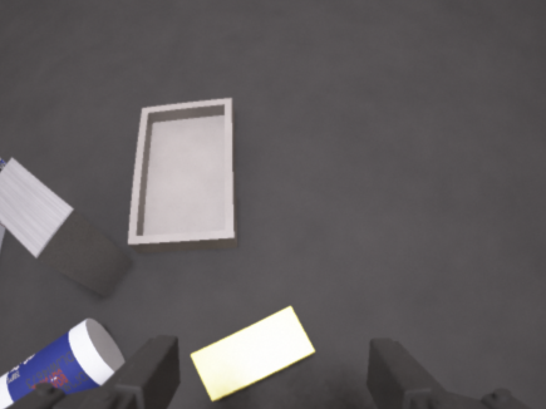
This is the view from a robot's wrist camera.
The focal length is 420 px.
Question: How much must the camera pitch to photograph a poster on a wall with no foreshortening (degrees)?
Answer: 65

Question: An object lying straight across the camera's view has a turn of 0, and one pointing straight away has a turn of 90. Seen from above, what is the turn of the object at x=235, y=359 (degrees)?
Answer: 27

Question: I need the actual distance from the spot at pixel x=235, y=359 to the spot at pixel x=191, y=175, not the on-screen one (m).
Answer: 0.153

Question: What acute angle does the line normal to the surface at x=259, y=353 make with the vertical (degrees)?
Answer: 0

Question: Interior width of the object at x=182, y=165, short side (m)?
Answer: 0.068

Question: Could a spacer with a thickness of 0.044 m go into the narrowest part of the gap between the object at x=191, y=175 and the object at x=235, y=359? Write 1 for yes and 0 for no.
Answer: 1

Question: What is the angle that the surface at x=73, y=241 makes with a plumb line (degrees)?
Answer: 0

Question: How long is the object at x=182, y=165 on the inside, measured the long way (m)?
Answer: 0.115

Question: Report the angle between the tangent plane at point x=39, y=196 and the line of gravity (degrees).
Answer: 90

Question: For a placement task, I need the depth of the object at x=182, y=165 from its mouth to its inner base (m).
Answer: 0.015

